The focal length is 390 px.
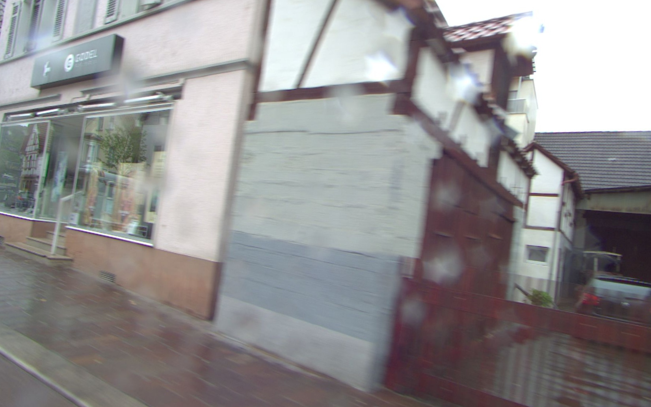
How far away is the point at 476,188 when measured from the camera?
5.99 metres

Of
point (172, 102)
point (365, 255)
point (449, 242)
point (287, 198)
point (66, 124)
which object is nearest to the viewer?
point (365, 255)

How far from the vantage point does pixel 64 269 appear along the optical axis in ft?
23.7

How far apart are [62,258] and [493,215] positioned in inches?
316

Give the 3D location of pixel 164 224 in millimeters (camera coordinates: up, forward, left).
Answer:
(-322, 6052, 2464)

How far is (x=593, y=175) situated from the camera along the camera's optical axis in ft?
71.5

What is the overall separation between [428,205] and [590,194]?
54.4ft

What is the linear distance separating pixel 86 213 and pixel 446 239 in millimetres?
7541

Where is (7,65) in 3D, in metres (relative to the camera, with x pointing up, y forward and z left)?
(3.52, 10.88, 8.51)

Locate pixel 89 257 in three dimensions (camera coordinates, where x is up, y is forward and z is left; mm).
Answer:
(-940, 7123, 4261)

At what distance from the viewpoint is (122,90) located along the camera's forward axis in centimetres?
730

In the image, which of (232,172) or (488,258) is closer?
(232,172)

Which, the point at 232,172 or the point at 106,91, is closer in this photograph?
the point at 232,172

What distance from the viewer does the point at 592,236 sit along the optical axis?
19544 millimetres

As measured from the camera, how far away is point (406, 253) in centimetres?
405

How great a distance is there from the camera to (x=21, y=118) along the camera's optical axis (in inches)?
390

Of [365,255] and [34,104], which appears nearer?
[365,255]

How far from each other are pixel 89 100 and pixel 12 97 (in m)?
4.24

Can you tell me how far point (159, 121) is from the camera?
7.41m

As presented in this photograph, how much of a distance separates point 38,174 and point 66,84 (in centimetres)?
295

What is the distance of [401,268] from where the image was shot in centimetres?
396

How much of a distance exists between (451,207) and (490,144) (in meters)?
1.39

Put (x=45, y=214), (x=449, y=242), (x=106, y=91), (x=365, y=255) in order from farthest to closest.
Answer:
(x=45, y=214) → (x=106, y=91) → (x=449, y=242) → (x=365, y=255)
